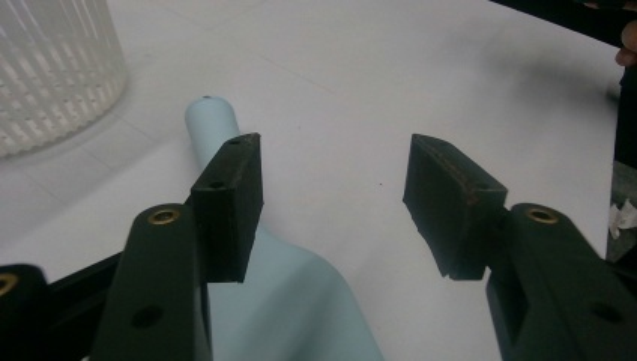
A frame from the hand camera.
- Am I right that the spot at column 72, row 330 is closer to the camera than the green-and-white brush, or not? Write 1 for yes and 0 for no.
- I can't see the green-and-white brush here.
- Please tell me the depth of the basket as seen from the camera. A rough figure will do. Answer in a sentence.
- From the viewpoint of this photo, the basket is 172 millimeters away.
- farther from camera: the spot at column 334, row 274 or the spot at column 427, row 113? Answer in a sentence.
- Of the spot at column 334, row 274 and the spot at column 427, row 113, the one farther from the camera is the spot at column 427, row 113.
